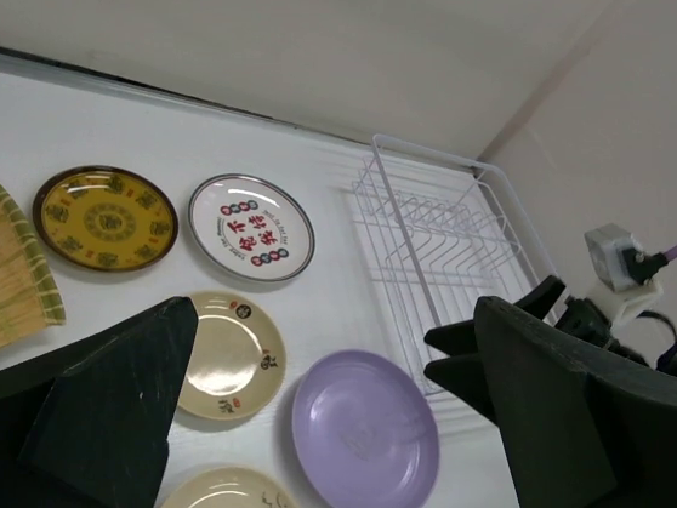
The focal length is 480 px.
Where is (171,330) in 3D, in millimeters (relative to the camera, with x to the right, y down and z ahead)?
(-46, 21, 132)

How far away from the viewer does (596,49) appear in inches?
34.34

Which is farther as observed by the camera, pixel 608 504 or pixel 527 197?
pixel 527 197

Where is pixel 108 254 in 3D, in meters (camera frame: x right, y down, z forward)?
(-0.246, 0.000, 0.513)

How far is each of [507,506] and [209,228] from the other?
52.1 cm

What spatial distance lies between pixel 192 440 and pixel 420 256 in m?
0.469

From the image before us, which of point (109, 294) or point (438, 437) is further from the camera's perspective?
point (438, 437)

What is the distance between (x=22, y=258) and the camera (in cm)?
45.0

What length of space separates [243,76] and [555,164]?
634 mm

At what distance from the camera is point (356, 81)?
0.821 meters

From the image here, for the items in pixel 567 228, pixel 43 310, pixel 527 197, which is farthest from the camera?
pixel 527 197

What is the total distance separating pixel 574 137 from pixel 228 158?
668 millimetres

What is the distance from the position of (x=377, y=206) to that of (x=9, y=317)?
1.799 feet

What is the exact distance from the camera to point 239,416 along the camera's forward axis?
1.594 feet

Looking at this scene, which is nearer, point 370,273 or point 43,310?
point 43,310

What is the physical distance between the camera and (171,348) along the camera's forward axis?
13.2 cm

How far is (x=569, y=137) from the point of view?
0.923 m

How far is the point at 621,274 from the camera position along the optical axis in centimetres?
32.4

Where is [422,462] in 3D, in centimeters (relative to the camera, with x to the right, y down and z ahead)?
(10.1, 25.0, 56.5)

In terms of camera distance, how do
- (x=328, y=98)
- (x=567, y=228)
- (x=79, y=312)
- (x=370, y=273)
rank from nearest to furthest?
1. (x=79, y=312)
2. (x=370, y=273)
3. (x=328, y=98)
4. (x=567, y=228)

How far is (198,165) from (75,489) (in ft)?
2.019

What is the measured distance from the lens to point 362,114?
0.889m

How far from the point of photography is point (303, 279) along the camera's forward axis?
0.643 meters
